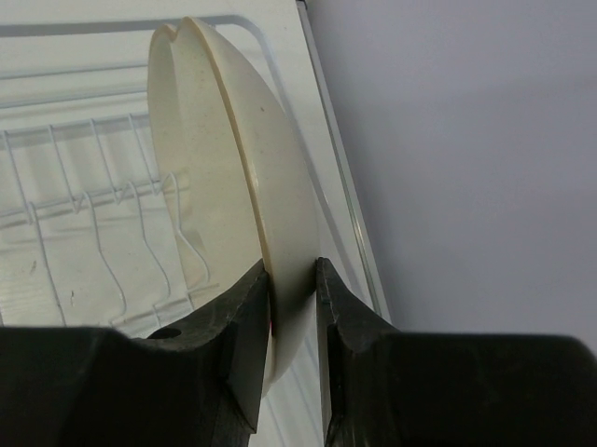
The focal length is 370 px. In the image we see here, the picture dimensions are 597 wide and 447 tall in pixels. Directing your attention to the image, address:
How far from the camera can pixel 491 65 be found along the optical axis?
27.6cm

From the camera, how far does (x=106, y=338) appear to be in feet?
0.11

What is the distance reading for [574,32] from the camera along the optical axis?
0.739ft

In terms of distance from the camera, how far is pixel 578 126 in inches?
9.12

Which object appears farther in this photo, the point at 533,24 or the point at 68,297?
the point at 68,297

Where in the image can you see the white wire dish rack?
(75, 186)

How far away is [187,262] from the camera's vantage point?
307 mm

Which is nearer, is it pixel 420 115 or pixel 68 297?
pixel 68 297

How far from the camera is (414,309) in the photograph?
40.0 centimetres

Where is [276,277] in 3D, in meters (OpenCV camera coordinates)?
(-0.010, 0.019, 0.124)

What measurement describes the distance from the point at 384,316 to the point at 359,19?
0.33 metres

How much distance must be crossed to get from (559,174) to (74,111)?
379 millimetres

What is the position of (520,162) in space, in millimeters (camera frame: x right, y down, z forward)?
(159, -44, 269)

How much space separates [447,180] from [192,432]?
1.052 ft

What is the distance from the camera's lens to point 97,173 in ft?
1.00

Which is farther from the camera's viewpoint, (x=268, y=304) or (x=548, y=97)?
(x=548, y=97)

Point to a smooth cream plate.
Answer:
(224, 140)

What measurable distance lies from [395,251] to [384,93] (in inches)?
6.78

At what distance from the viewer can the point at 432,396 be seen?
3.0 cm
